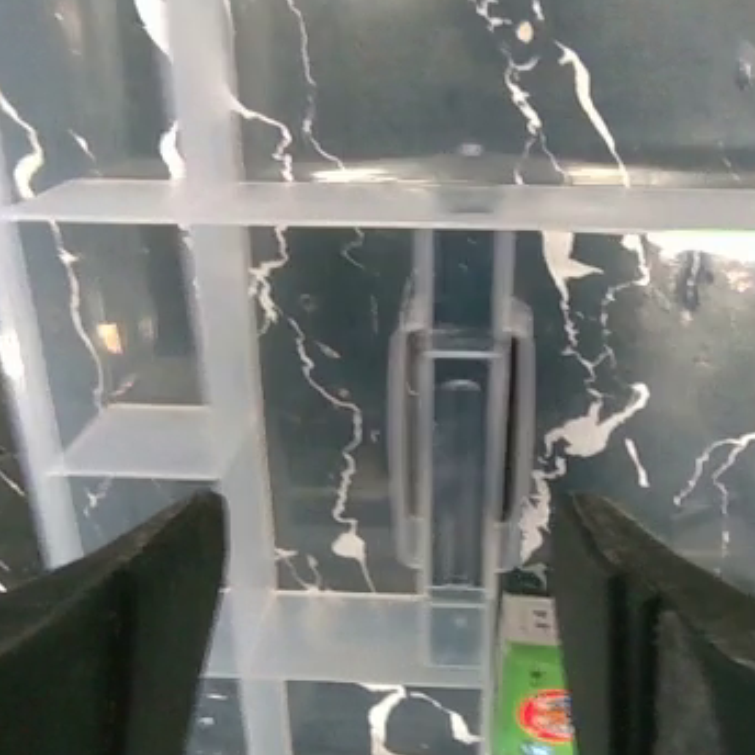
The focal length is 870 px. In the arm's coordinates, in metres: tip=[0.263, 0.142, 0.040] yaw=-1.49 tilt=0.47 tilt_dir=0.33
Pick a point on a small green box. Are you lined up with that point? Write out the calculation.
Small green box: pixel (532, 729)
Where the gripper would land: (405, 439)
Gap right in the image ~ 0.029 m
Gap up in the image ~ -0.056 m
Image right, in the arm's axes = (cos(yaw), sin(yaw)) = (cos(-1.49), sin(-1.49)) = (0.081, -0.997)
Image up, in the arm's axes = (-sin(yaw), cos(yaw)) = (0.997, 0.081)
Move = gap right * image right + gap up * image up = 0.029 * (0.081, -0.997) + (-0.056) * (0.997, 0.081) = (-0.053, -0.033) m
New position = tip + move = (0.263, 0.142) + (-0.053, -0.033) = (0.210, 0.109) m
Length of the move = sqrt((-0.053)**2 + (-0.033)**2) = 0.062 m
Lined up (within 0.02 m)? 0.062 >= 0.02, so no
